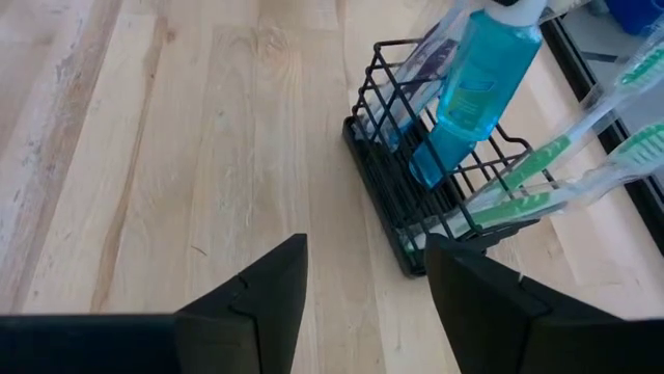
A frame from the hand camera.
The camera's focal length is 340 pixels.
Query: If you flipped this picture across its horizontal axis, on which side of the white cap at (503, 16) would the toothbrush at (635, 159) be: right or left? Return JSON.
Result: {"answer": "right"}
Query: Treating the picture as a map oriented with north at the top, which is further south: the white cap at (503, 16) or the toothbrush at (635, 159)? Return JSON.
Result: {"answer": "the toothbrush"}
Query: Say the white cap at (503, 16) is blown rightward. Does it drift toward the middle or the edge of the image? Return JSON.
Result: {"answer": "the edge"}
